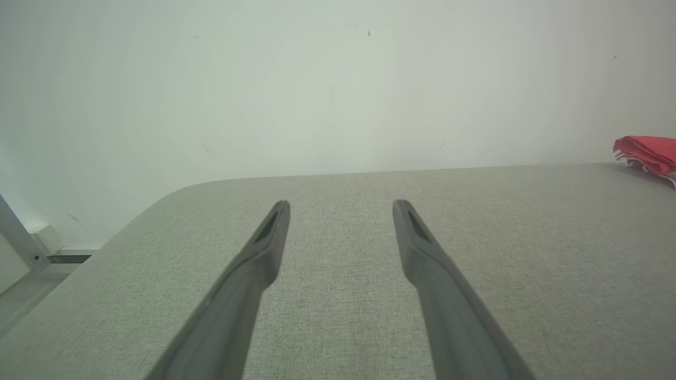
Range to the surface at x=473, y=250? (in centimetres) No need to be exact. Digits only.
28
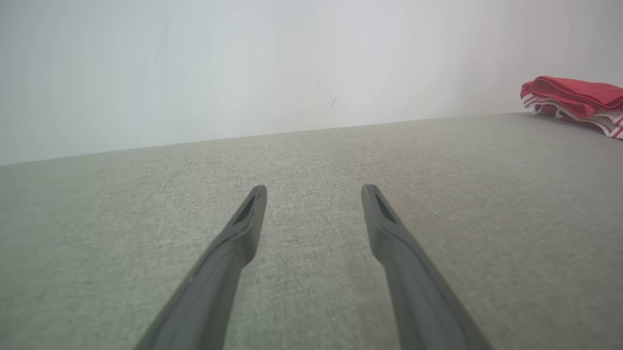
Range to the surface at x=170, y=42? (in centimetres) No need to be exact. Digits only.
36
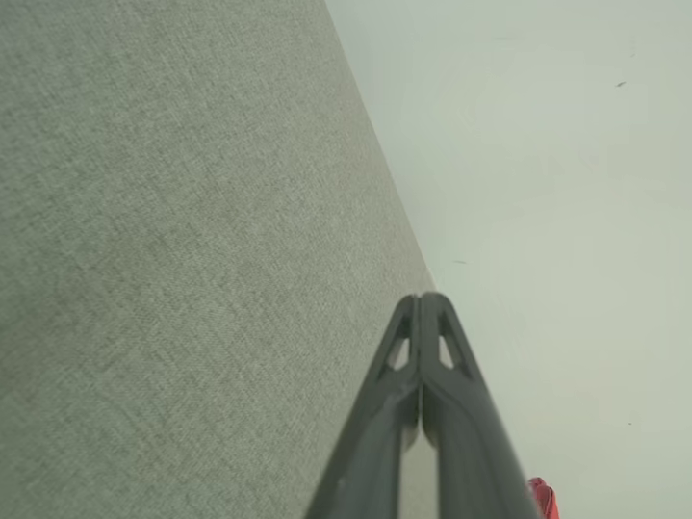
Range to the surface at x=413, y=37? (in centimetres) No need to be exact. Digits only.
55
